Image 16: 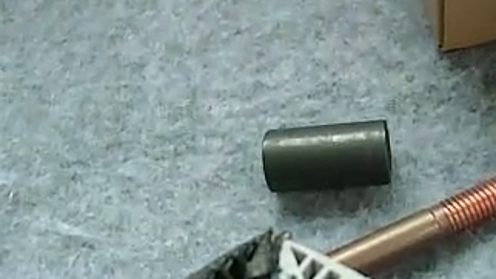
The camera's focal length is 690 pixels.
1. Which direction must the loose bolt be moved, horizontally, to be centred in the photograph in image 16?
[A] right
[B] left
B
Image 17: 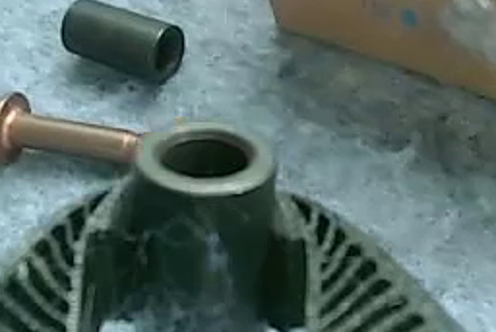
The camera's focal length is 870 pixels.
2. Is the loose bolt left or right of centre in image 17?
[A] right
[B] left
B
